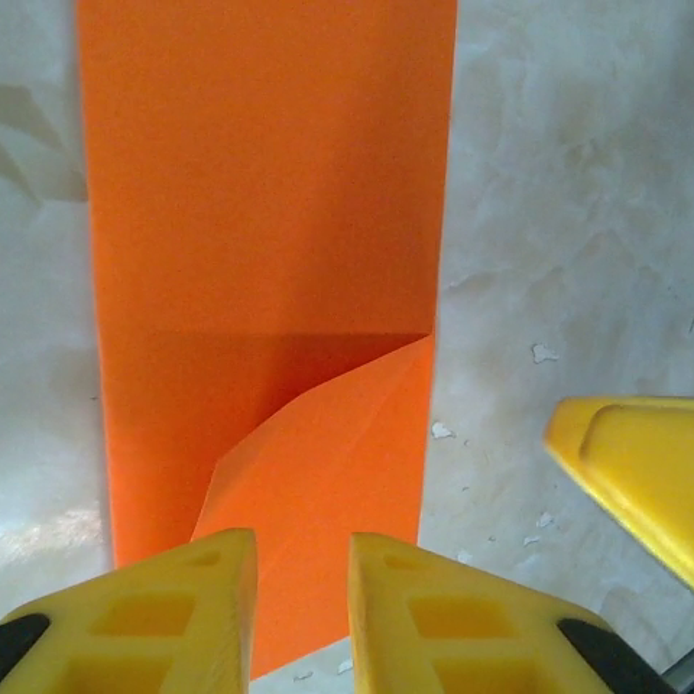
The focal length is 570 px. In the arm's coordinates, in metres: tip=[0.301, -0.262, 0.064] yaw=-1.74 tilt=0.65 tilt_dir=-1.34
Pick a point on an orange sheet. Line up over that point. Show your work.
Orange sheet: at (268, 136)
Spot straight below the gripper: (183, 460)
Offset right in the picture: about 0.022 m
Offset up in the picture: about 0.073 m
Picture right, in the arm's axes = (cos(yaw), sin(yaw)) = (cos(-1.74), sin(-1.74)) = (-0.168, -0.986)
Picture up, in the arm's axes = (-sin(yaw), cos(yaw)) = (0.986, -0.168)
Move = offset right * picture right + offset up * picture up = 0.022 * (-0.168, -0.986) + 0.073 * (0.986, -0.168) = (0.068, -0.034) m
Goal = tip + move = (0.301, -0.262) + (0.068, -0.034) = (0.369, -0.296) m
Length of the move = sqrt(0.068^2 + (-0.034)^2) = 0.076 m
Lined up to begin with (within 0.02 m)? 0.076 >= 0.02, so no
